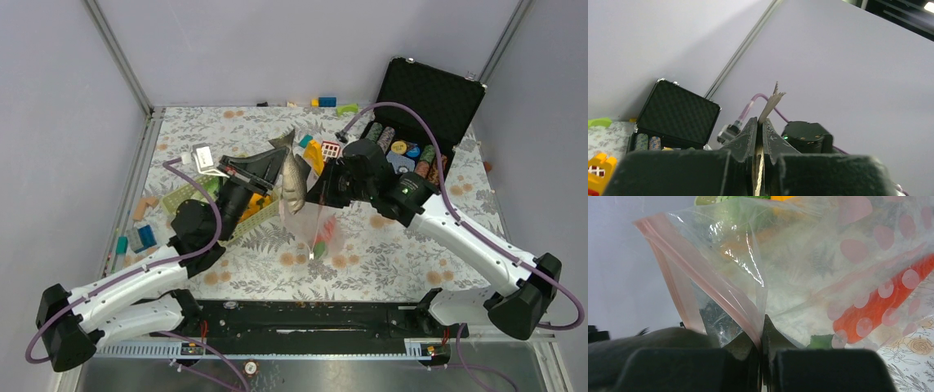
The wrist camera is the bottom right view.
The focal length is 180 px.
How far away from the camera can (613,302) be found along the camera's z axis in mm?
584

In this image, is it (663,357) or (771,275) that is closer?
(663,357)

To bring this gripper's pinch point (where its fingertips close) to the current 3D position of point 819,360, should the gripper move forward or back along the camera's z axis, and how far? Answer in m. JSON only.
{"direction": "back", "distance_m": 0.117}

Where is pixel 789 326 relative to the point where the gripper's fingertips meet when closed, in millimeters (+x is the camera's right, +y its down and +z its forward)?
(54, 42, 203)

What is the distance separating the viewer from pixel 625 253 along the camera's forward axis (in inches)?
21.73

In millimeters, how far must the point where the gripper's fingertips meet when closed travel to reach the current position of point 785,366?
118

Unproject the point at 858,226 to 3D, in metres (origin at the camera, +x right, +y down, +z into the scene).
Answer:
(0.155, -0.113, 0.284)

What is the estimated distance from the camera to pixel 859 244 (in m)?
0.290

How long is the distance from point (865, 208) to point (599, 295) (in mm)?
739

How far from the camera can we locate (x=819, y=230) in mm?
294

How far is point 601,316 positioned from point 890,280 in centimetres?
79.9

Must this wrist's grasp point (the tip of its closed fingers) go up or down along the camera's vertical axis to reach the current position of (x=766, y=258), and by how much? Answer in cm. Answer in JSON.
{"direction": "up", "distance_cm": 8.5}

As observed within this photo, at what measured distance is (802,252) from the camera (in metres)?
0.310

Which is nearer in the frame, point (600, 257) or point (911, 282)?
point (911, 282)

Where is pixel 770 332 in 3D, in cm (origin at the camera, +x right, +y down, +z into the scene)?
(0.4, 2.1, 10.0)

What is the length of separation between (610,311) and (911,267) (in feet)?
2.675

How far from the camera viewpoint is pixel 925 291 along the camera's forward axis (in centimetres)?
26.1

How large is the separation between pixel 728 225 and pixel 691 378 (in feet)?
0.994

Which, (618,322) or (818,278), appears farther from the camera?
(618,322)

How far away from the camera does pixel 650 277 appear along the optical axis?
0.640 meters

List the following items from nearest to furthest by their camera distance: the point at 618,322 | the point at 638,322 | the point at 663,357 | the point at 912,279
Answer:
the point at 663,357, the point at 912,279, the point at 618,322, the point at 638,322

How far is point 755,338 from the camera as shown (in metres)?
0.092

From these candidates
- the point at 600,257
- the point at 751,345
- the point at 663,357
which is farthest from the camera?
the point at 600,257

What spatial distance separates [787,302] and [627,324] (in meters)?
0.634

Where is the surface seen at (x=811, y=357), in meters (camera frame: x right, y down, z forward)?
(0.009, 0.011, 0.033)

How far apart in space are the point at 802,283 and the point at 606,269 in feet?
1.946

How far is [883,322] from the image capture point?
30.5 centimetres
